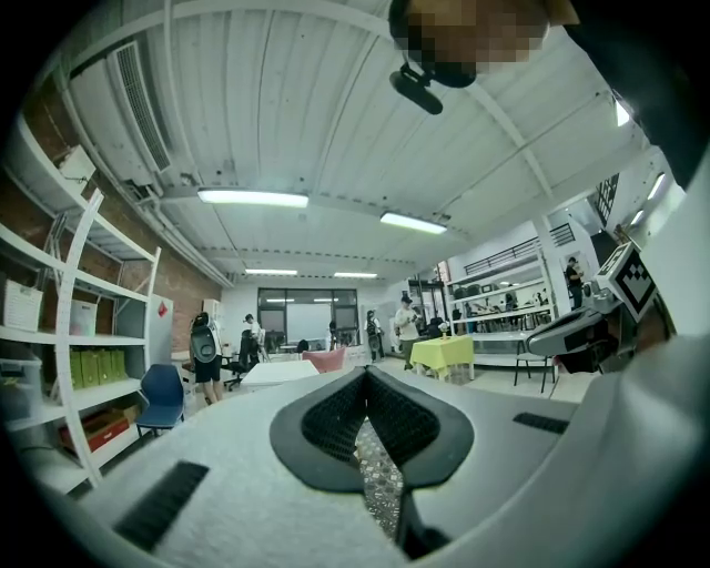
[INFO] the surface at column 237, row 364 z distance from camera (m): 2.7
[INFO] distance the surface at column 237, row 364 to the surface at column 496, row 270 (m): 5.2
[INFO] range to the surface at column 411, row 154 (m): 1.6
